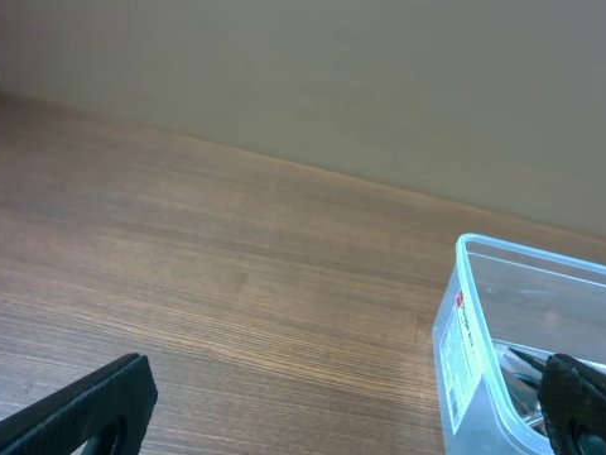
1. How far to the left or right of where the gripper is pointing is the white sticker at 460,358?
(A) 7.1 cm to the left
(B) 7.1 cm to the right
(B)
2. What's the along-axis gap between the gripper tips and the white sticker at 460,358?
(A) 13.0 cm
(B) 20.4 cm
(A)
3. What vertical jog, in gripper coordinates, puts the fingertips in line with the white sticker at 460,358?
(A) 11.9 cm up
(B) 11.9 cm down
(B)
